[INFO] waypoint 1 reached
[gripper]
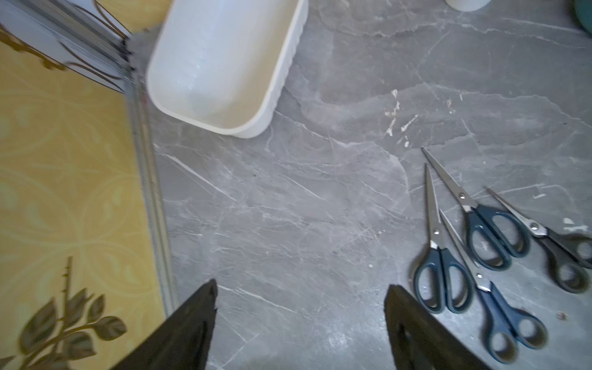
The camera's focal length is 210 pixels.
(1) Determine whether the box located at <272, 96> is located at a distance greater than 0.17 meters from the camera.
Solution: Yes.
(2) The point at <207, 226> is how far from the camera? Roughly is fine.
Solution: 0.30 meters.
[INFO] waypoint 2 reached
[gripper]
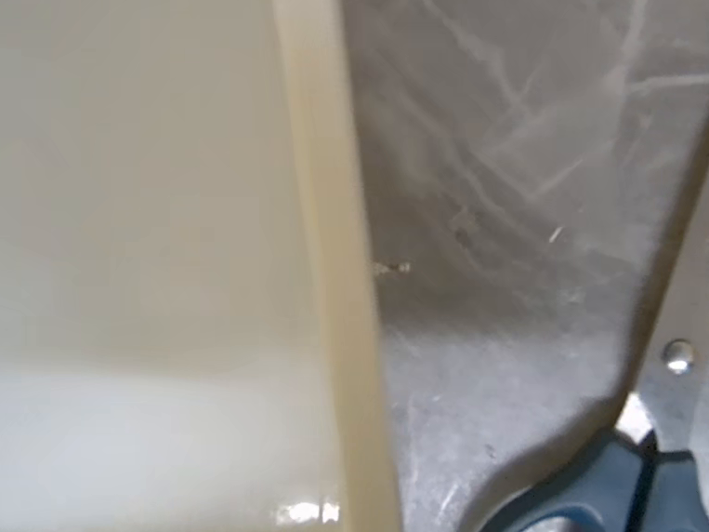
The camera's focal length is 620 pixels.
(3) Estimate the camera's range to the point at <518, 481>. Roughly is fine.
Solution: 0.14 meters.
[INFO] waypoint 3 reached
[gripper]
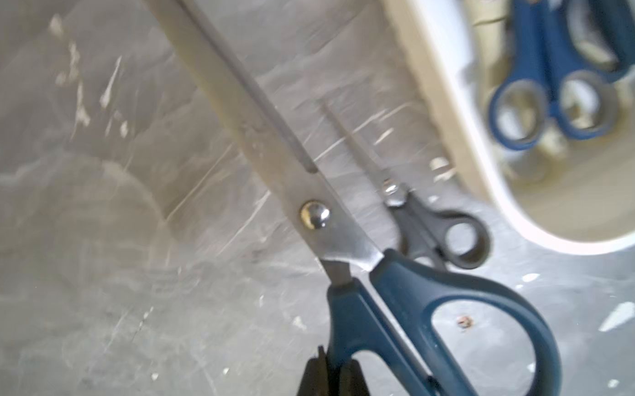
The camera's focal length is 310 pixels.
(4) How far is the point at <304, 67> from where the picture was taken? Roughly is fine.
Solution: 0.19 meters.
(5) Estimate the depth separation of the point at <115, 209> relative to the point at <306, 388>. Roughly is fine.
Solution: 0.12 meters.
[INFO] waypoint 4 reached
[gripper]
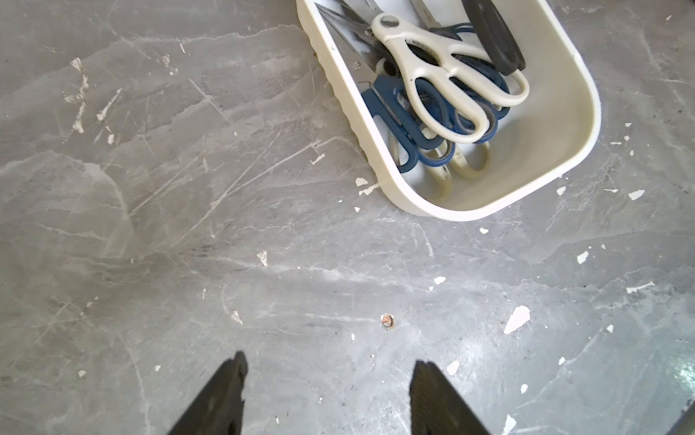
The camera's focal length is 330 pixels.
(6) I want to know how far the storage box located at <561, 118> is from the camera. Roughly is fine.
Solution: 0.25 meters.
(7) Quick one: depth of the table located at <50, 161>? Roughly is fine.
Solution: 0.23 meters.
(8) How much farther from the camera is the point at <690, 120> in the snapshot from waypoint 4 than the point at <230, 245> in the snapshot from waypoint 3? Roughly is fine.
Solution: 0.13 meters.
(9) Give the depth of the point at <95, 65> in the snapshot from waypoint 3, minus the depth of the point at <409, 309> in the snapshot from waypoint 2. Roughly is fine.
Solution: 0.06 meters.
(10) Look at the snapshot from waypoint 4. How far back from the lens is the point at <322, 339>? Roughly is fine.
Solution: 0.25 meters.
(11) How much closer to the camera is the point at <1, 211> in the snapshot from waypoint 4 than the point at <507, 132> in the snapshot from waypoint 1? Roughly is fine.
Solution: 0.04 meters.
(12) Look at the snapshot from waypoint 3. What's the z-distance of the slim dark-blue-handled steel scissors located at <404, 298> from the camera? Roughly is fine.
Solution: 0.09 meters.
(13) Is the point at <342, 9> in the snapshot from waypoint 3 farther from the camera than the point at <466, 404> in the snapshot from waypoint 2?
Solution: Yes.
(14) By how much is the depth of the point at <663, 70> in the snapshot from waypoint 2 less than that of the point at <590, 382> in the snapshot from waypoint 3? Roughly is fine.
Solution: 0.08 meters.
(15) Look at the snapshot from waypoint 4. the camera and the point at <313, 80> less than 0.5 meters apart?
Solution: Yes.
